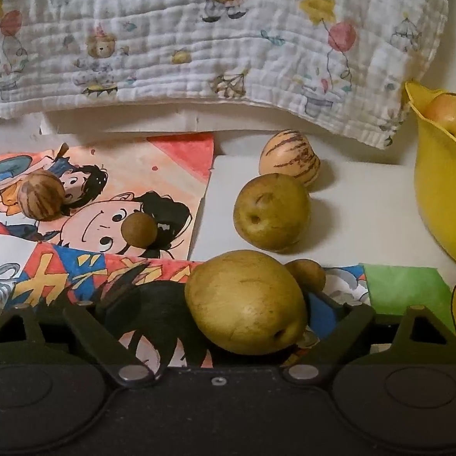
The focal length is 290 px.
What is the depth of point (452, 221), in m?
0.15
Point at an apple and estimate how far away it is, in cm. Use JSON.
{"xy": [451, 112], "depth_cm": 15.8}
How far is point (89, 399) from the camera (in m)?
0.04
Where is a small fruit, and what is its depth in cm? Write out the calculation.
Position in the image: (273, 204)
Endpoints: (237, 198), (307, 223)
Apparent size = √((307 - 237)² + (223 - 198)²) = 74 px
Physical size ≈ 4.9 cm
Distance from the camera = focal length × physical size / apparent size = 290 × 4.9 / 74 = 19.2 cm
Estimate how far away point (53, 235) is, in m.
0.24
